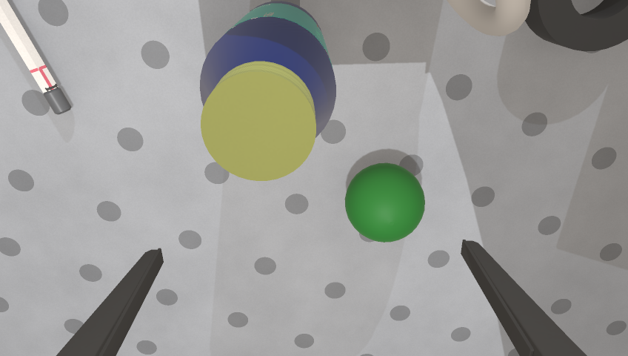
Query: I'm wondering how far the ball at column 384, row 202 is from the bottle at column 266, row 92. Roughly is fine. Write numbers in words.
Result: five inches
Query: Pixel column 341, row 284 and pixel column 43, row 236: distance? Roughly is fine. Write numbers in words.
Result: seven inches
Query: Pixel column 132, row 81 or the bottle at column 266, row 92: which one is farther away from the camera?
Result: pixel column 132, row 81
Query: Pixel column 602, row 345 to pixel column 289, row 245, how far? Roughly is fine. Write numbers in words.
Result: ten inches
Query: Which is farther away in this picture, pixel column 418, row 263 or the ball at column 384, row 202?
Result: pixel column 418, row 263
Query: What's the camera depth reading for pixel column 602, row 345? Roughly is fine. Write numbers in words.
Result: thirteen inches
